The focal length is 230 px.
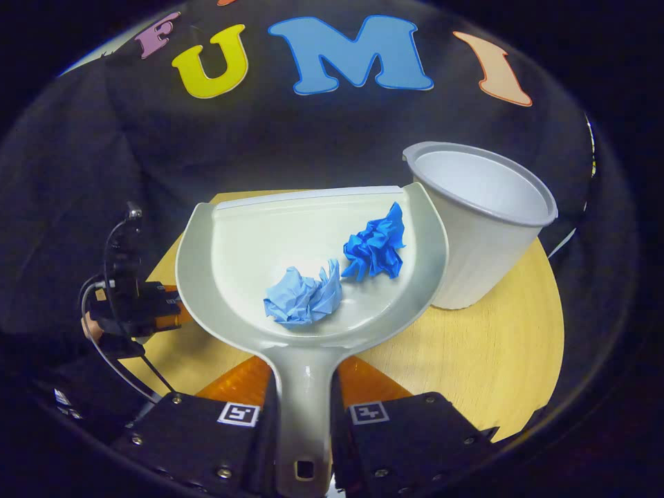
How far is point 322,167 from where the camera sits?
478 mm

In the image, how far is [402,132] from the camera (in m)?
0.372

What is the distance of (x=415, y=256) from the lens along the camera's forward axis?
0.181 metres

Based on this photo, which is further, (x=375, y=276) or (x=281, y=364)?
(x=375, y=276)

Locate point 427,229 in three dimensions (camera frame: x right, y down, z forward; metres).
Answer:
(0.082, -0.019, 0.176)

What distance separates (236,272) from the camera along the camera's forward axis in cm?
18.6

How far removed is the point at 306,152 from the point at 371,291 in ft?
1.333

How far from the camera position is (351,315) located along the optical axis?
16.9 centimetres

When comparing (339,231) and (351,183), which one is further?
(351,183)

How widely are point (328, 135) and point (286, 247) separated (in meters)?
0.345

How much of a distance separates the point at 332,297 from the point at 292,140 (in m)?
0.418

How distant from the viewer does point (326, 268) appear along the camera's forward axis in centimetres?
18.7

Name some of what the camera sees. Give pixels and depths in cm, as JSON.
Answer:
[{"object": "dustpan", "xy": [248, 249], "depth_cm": 19.4}, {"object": "light blue paper wad", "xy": [303, 296], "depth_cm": 16.8}, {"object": "darker blue paper wad", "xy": [376, 243], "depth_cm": 17.3}]

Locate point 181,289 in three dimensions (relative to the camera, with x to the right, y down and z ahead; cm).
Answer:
(-11.4, 3.5, 13.8)

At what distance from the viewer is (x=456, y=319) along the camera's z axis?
326 millimetres

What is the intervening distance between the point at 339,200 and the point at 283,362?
162 millimetres

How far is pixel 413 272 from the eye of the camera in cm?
17.6

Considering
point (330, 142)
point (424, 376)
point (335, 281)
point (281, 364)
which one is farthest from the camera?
point (330, 142)
